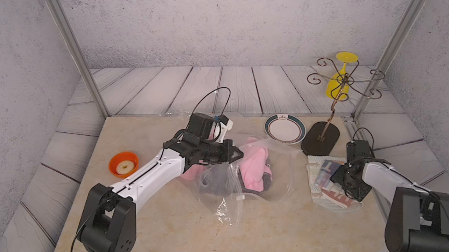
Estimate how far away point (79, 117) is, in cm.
105.0
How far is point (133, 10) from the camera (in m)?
0.911
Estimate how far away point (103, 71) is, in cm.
109.5
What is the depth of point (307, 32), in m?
0.970
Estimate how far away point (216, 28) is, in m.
0.964
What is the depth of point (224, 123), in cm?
79.3
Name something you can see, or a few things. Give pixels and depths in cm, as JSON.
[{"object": "metal cup stand dark base", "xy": [325, 135], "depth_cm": 111.1}, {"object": "yellow plastic goblet", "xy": [338, 86], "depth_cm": 89.1}]
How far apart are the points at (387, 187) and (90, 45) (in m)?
1.055
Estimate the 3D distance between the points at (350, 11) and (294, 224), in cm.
75.9
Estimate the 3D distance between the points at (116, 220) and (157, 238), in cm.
45.9
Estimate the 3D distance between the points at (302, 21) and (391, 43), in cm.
35.4
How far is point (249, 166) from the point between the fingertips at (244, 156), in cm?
7.4
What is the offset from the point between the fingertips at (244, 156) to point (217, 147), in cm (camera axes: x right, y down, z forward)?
-8.4, -3.1, -7.9
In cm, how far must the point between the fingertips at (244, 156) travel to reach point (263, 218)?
25.0
